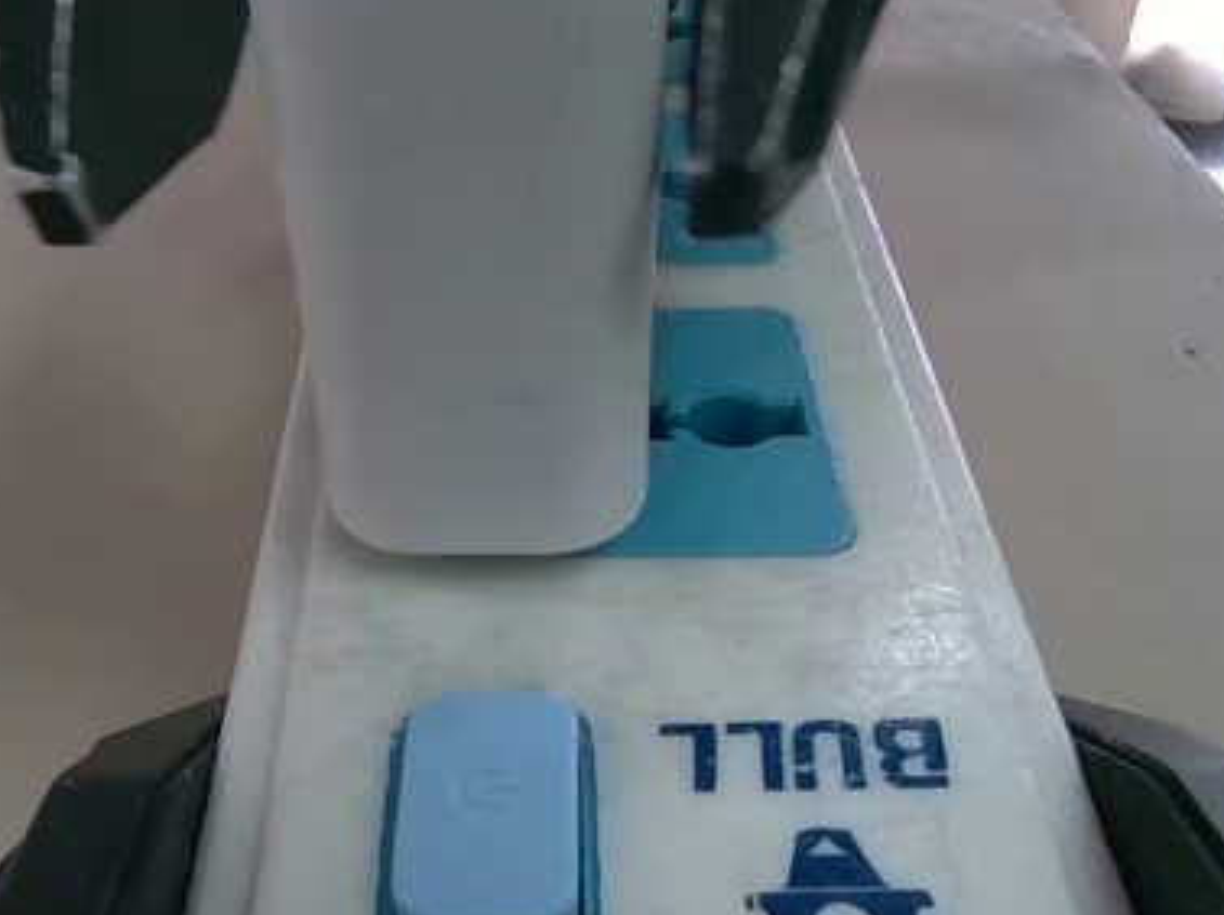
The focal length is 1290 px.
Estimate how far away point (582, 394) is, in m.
0.09
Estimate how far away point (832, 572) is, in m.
0.09
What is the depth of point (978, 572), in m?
0.09
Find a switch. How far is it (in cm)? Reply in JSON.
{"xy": [488, 767], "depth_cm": 7.8}
